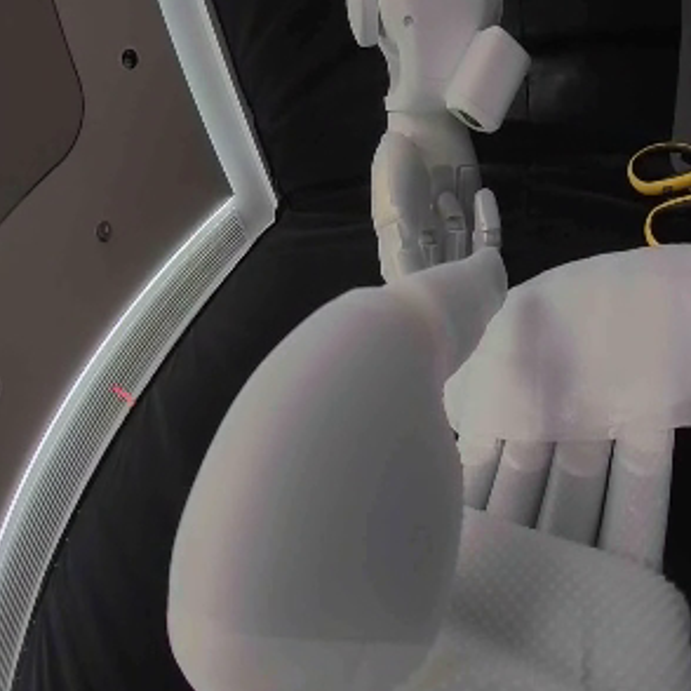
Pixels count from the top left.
What's the camera depth reading for the scissors at <668, 191>? No need to be exact.
Answer:
about 0.16 meters
How much distance separates the camera from the point at <184, 468>? No need to be exact.
Answer:
about 0.85 meters
Camera distance of the point at <313, 160>? No need to be exact.
Answer:
about 1.42 meters
Camera-to-point at <290, 34> range? No need to be exact.
Answer:
about 1.06 meters
Is the point at <179, 156> out past 2 meters from the camera? (yes/no)
Answer:
no
Quick one: depth of the point at <358, 144>? No need to be exact.
Answer:
about 1.26 meters
Estimate depth: the point at <255, 316>. No need to be exact.
Answer:
about 1.14 meters
